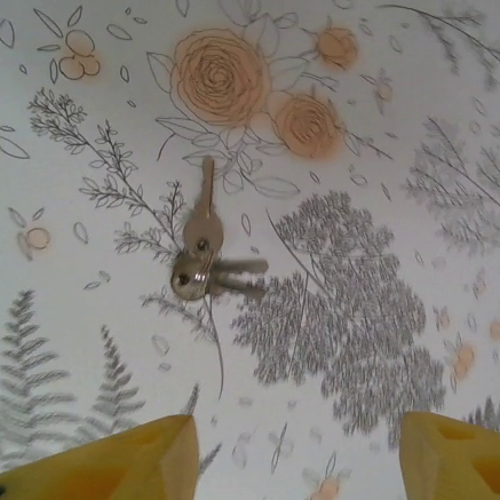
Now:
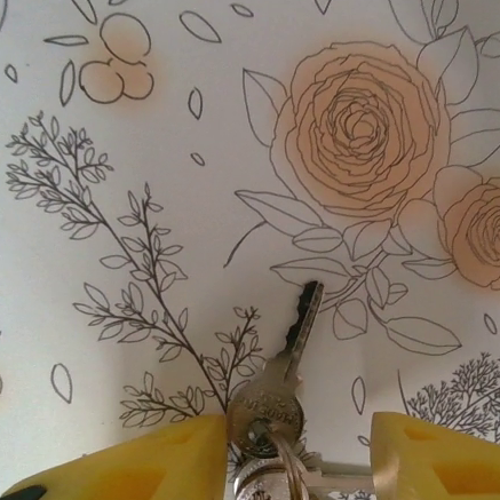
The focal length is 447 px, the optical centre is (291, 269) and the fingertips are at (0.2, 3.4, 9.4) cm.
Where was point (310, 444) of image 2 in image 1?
[224, 252]
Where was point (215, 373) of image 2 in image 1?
[163, 219]
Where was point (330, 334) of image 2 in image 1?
[223, 191]
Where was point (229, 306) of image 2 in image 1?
[163, 181]
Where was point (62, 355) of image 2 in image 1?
[78, 217]
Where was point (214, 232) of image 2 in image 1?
[148, 142]
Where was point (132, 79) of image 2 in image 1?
[87, 65]
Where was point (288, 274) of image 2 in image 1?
[193, 160]
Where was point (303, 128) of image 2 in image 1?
[186, 80]
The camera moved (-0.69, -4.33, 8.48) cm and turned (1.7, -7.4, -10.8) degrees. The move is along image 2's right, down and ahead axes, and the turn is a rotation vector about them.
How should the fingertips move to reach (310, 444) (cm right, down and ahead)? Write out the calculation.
In image 1: (224, 252)
Lens distortion: small
With the camera's turn undone = (224, 252) rotated by (-1.7, 7.4, 10.8) degrees = (285, 259)
Disparity in y = 259 − 444 = -185 px
Pixels from centre = 259 − 269 = -10 px
Depth = (focal length × move down − pixels from centre × move ahead) ÷ disparity = (447 × (-4.33) − (-10) × 8.48) ÷ (-185) = (-1935.51 − (-84.8)) ÷ (-185) = -1850.71 ÷ (-185) = 10.0 cm
Right of the camera = (x − centre x) × depth ÷ focal length = (310 − 291) × 10.0 ÷ 447 = 0.4 cm
Down from the camera = (y − centre y) × depth ÷ focal length = (444 − 269) × 10.0 ÷ 447 = 3.9 cm
Offset = (right, down, depth) − fingertips = (0.4, 3.9, 10.0) − (0.2, 3.4, 9.4) = (0.2, 0.5, 0.6) cm
Would closing now pinch that exact spot? yes
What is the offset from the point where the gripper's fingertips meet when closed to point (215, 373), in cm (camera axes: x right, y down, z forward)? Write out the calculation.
In image 1: (163, 219)
Lens distortion: small
With the camera's turn undone = (163, 219) rotated by (-1.7, 7.4, 10.8) degrees = (234, 216)
Disparity in y = 216 − 373 = -157 px
Pixels from centre = 216 − 269 = -53 px
Depth = (focal length × move down − pixels from centre × move ahead) ÷ disparity = (447 × (-4.33) − (-53) × 8.48) ÷ (-157) = (-1935.51 − (-449.44)) ÷ (-157) = -1486.07 ÷ (-157) = 9.5 cm
Right of the camera = (x − centre x) × depth ÷ focal length = (215 − 291) × 9.5 ÷ 447 = -1.6 cm
Down from the camera = (y − centre y) × depth ÷ focal length = (373 − 269) × 9.5 ÷ 447 = 2.2 cm
Offset = (right, down, depth) − fingertips = (-1.6, 2.2, 9.5) − (0.2, 3.4, 9.4) = (-1.8, -1.2, 0.1) cm
Would closing now pinch that exact spot? maybe
